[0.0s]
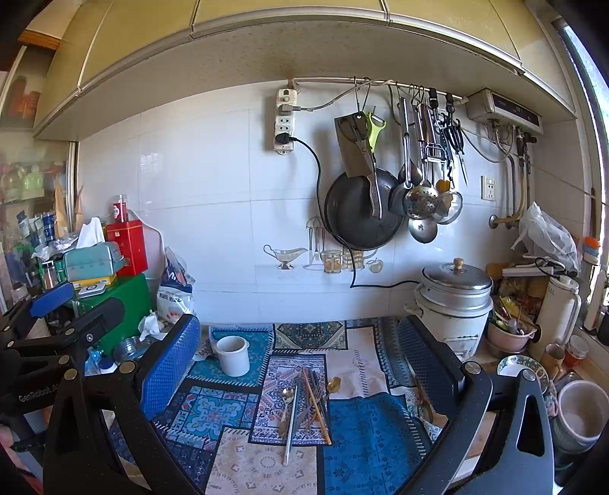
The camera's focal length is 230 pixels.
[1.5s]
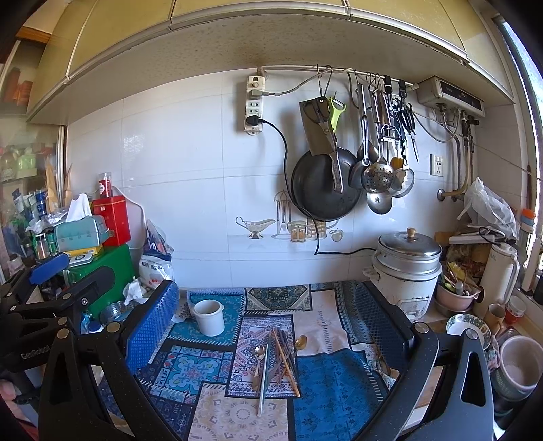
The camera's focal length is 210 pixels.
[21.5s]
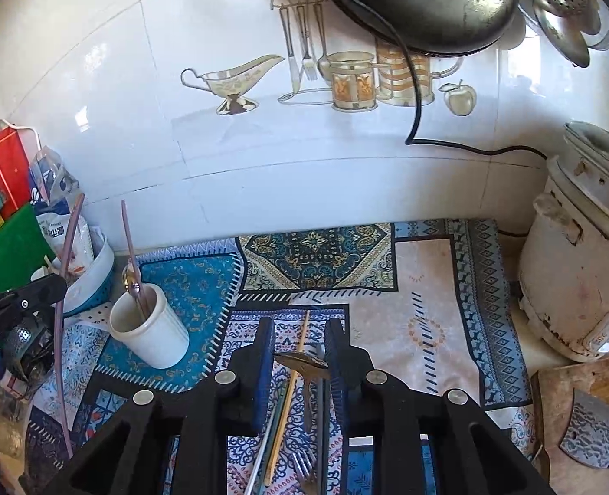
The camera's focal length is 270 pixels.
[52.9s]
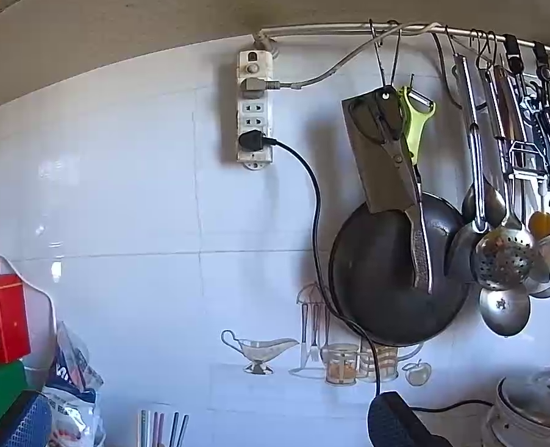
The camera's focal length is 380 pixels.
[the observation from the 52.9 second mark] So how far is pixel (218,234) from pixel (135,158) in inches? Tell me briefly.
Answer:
Best guess: 8.3 inches.
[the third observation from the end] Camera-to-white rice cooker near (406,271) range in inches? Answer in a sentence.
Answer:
The white rice cooker near (406,271) sits about 19.0 inches away.
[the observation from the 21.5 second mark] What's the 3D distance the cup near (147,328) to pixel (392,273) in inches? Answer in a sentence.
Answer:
The distance is about 13.6 inches.
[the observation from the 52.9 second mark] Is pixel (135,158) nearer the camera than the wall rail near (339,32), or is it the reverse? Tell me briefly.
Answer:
Going with the wall rail near (339,32).
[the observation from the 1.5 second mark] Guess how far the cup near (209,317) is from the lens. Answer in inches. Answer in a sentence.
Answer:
The depth is 21.6 inches.
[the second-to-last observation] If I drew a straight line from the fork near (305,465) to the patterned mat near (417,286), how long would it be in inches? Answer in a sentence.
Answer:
It comes to 11.3 inches.
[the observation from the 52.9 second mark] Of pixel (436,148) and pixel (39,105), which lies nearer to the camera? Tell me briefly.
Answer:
Pixel (436,148), it seems.
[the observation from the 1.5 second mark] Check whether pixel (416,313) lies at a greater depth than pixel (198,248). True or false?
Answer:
False
